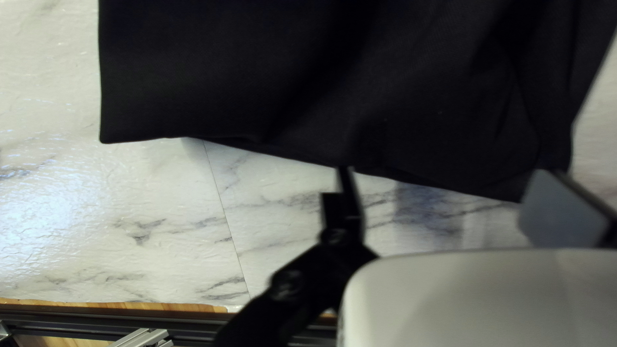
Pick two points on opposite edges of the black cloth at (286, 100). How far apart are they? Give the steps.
Real span ≈ 22.6 cm
Opposite edges: (102, 100), (583, 100)
Apparent span = 583 − 102 = 481 px
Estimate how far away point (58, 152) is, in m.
0.242
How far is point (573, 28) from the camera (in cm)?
14.8
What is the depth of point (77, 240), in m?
0.277
